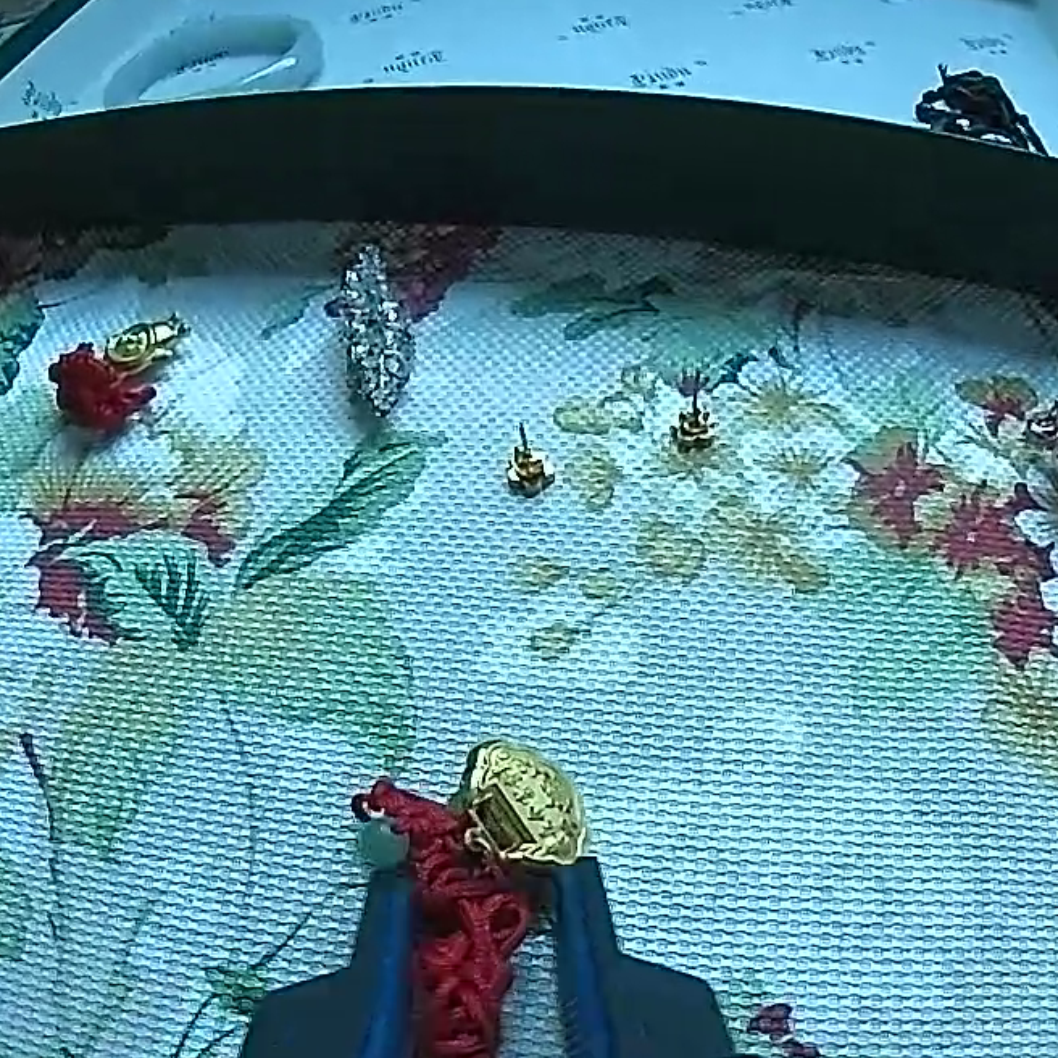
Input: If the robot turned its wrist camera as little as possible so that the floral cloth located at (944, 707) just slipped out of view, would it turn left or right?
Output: left
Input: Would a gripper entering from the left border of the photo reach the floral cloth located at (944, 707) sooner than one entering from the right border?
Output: no
